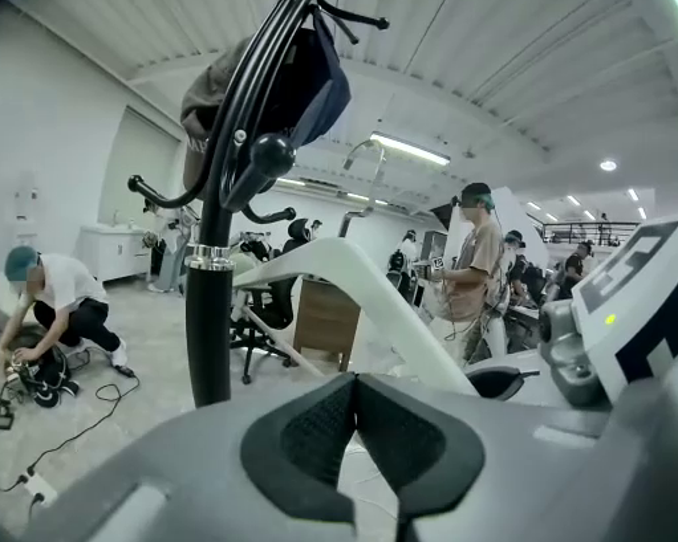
Of point (179, 296) and point (222, 168), which one is farther from the camera?

point (179, 296)

How far off is point (429, 122) from whoever took this picture in m? Digits only.

2.24

Which of the two, point (276, 155) or point (187, 374), is further from the camera?

point (187, 374)

Give me the depth of point (167, 290). Answer in m. Digits only.

2.46

If I'm looking through this camera, how far away is point (536, 290) in m? Digits only.

2.59

